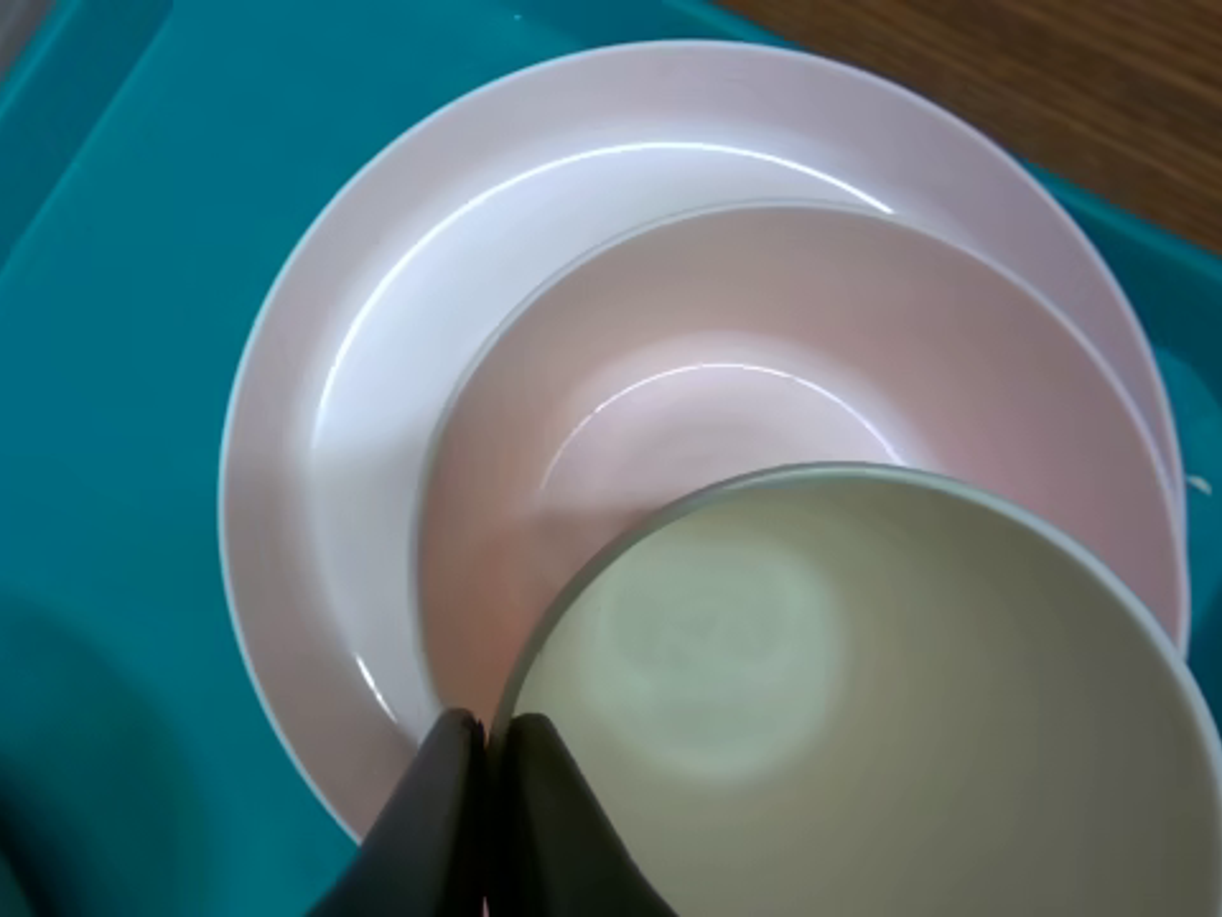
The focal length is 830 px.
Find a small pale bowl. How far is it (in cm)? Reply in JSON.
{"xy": [772, 334], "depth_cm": 16.1}
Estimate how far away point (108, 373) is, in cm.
19.6
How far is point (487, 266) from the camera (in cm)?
18.4
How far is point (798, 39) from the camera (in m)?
0.196
